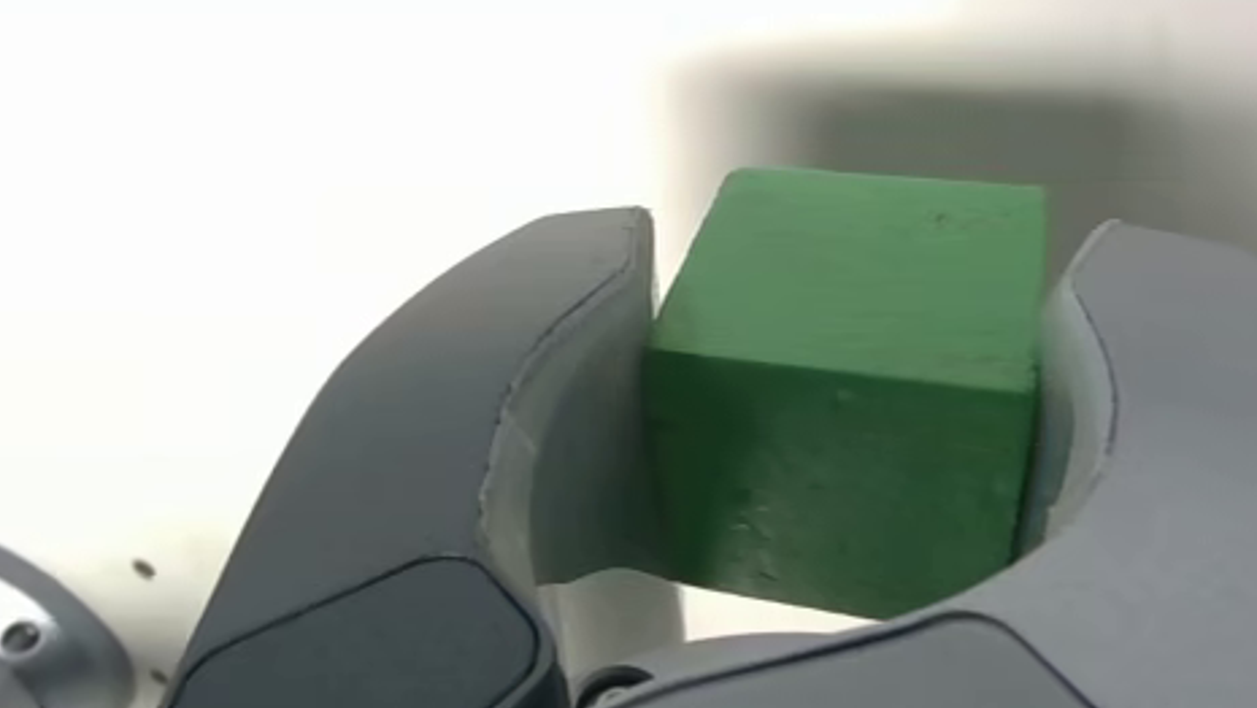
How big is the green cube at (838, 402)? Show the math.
Physical size ≈ 4.9 cm
Edges: (823, 606), (855, 178)
Size in pixels = √((855 - 823)² + (606 - 178)²) = 429 px
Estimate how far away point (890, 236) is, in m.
0.12
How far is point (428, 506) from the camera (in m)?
0.08
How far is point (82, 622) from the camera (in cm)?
37.5
